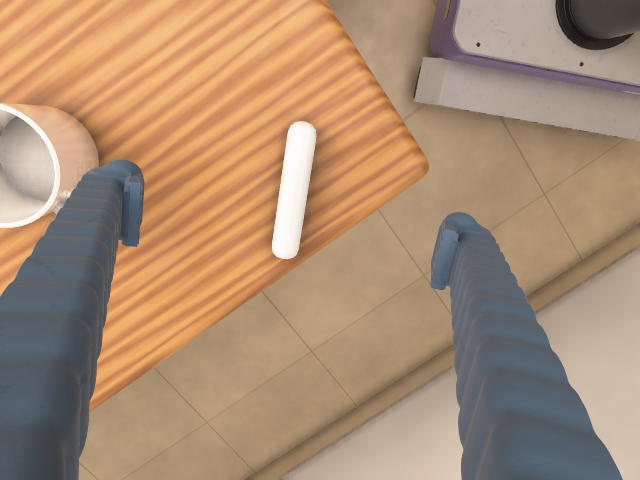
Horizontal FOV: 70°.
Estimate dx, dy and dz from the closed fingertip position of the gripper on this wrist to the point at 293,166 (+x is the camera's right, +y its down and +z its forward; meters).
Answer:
(-0.008, -0.058, 0.131)

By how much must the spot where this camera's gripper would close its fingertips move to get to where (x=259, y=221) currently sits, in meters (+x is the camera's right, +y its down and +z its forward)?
(-0.046, -0.007, 0.170)

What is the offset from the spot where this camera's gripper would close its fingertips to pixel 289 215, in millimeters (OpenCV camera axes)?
(-12, -12, 144)

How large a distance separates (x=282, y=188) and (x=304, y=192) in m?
0.022

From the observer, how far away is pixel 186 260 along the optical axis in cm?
47.9

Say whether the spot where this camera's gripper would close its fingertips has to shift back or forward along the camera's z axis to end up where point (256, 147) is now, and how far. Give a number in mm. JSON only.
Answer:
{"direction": "forward", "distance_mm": 149}

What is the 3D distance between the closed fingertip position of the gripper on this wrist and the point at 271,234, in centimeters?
17.8

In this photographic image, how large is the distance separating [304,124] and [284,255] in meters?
0.131

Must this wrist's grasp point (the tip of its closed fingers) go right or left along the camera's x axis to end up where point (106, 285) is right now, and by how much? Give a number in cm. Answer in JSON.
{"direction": "left", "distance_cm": 5.5}

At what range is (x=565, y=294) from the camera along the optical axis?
1258 millimetres

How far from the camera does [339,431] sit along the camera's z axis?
1.364m

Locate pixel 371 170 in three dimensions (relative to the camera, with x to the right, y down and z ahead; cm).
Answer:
(5.3, -7.1, 46.5)

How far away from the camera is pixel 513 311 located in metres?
0.158

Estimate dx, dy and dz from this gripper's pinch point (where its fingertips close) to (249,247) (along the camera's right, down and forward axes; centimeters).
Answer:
(-5.7, 2.0, 17.7)

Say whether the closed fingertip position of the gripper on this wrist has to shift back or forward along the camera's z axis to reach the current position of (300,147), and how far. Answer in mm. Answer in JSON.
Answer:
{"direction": "forward", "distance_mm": 126}

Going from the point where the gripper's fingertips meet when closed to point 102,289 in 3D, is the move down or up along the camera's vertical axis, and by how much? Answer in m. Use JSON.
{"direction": "down", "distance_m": 0.027}

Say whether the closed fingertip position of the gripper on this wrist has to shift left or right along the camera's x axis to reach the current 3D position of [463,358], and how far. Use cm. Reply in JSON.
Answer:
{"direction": "right", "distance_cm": 6.6}

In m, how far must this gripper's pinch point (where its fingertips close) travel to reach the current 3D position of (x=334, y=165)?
0.174

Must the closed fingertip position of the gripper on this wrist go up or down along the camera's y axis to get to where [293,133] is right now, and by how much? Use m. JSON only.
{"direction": "up", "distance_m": 0.088}
